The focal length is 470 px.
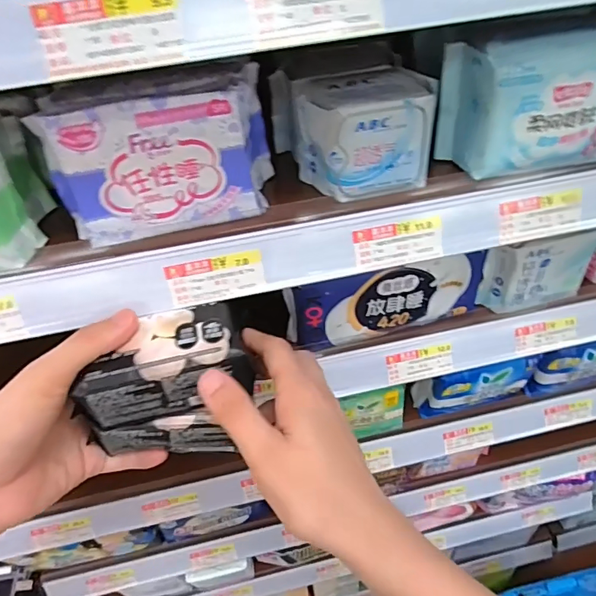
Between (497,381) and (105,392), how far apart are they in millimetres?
408

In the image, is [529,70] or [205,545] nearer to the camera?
[529,70]

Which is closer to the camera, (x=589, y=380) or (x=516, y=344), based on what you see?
(x=516, y=344)

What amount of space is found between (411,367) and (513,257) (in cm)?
13.2

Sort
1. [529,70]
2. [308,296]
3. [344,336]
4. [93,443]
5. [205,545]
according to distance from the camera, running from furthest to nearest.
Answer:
[205,545] > [344,336] > [308,296] > [93,443] > [529,70]

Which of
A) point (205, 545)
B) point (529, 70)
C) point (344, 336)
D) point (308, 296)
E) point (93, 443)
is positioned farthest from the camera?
point (205, 545)

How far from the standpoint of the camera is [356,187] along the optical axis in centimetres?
32.7

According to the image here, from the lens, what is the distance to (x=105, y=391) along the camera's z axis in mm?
284

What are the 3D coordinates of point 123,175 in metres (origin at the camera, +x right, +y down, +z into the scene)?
(-0.106, -0.074, 0.285)

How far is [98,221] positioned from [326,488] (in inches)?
8.39

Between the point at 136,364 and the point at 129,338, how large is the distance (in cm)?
2.1

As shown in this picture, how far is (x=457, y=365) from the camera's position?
44.6cm

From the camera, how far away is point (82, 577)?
0.64 meters

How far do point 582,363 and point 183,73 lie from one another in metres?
0.51

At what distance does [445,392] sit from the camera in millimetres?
510

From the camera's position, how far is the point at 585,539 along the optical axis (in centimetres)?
104.4

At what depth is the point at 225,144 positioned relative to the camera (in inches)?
11.35

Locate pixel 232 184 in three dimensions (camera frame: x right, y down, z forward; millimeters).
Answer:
(-43, -74, 305)

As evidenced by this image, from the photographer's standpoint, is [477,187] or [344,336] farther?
[344,336]

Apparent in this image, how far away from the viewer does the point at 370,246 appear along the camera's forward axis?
32.6 centimetres

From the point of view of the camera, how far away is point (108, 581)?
0.64 meters

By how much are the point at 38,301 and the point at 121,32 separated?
17.8cm

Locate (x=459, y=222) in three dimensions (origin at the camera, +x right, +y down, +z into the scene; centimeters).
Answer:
(11.5, -5.4, 33.2)
